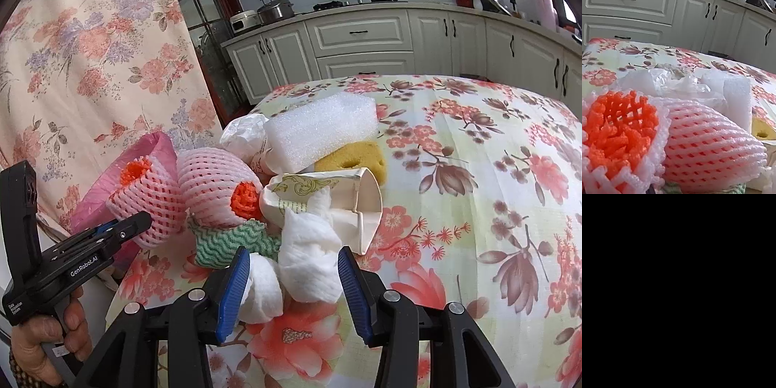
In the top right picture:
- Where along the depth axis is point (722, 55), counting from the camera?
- 1818 millimetres
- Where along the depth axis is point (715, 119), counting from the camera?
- 166 millimetres
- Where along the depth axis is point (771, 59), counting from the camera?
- 1379 millimetres
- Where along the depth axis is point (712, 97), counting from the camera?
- 225 millimetres
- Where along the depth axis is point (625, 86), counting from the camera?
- 231 millimetres
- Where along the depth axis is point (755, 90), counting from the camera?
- 473 millimetres
